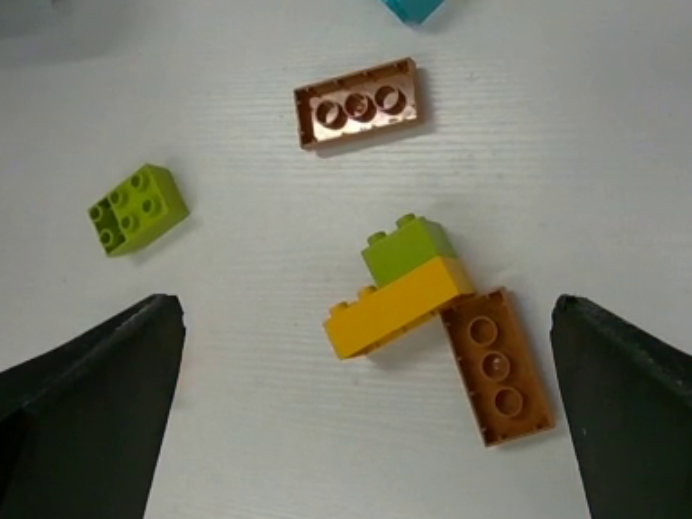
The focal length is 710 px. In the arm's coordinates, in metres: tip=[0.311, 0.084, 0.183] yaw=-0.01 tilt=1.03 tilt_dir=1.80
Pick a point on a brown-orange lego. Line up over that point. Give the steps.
Brown-orange lego: pixel (496, 363)
Going straight down, the gripper lands at: (516, 305)
Gap right in the picture ≈ -0.010 m
Gap up in the picture ≈ -0.025 m
Picture right, in the arm's axes = (cos(yaw), sin(yaw)) = (cos(-0.01), sin(-0.01)) = (1.000, -0.010)
Picture up, in the arm's axes = (-sin(yaw), cos(yaw)) = (0.010, 1.000)
Move = gap right × picture right + gap up × picture up = -0.010 × (1.000, -0.010) + (-0.025) × (0.010, 1.000) = (-0.010, -0.025) m
New position = tip + move = (0.311, 0.084) + (-0.010, -0.025) = (0.301, 0.059) m
Distance to move = √((-0.010)² + (-0.025)²) = 0.027 m
Already lined up (within 0.02 m)? 0.027 ≥ 0.02, so no
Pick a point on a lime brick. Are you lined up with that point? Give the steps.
Lime brick: pixel (391, 254)
Going straight down, the gripper lands at: (516, 305)
Gap right in the picture ≈ -0.049 m
Gap up in the picture ≈ 0.023 m
Picture right, in the arm's axes = (cos(yaw), sin(yaw)) = (cos(-0.01), sin(-0.01)) = (1.000, -0.010)
Picture up, in the arm's axes = (-sin(yaw), cos(yaw)) = (0.010, 1.000)
Move = gap right × picture right + gap up × picture up = -0.049 × (1.000, -0.010) + 0.023 × (0.010, 1.000) = (-0.049, 0.023) m
New position = tip + move = (0.311, 0.084) + (-0.049, 0.023) = (0.262, 0.107) m
Distance to move = √((-0.049)² + 0.023²) = 0.054 m
Lined up (within 0.02 m)? 0.054 ≥ 0.02, so no
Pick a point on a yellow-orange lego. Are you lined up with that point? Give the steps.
Yellow-orange lego: pixel (359, 327)
Going straight down, the gripper lands at: (516, 305)
Gap right in the picture ≈ -0.065 m
Gap up in the picture ≈ -0.009 m
Picture right, in the arm's axes = (cos(yaw), sin(yaw)) = (cos(-0.01), sin(-0.01)) = (1.000, -0.010)
Picture up, in the arm's axes = (-sin(yaw), cos(yaw)) = (0.010, 1.000)
Move = gap right × picture right + gap up × picture up = -0.065 × (1.000, -0.010) + (-0.009) × (0.010, 1.000) = (-0.065, -0.008) m
New position = tip + move = (0.311, 0.084) + (-0.065, -0.008) = (0.246, 0.076) m
Distance to move = √((-0.065)² + (-0.008)²) = 0.065 m
Lined up (within 0.02 m)? 0.065 ≥ 0.02, so no
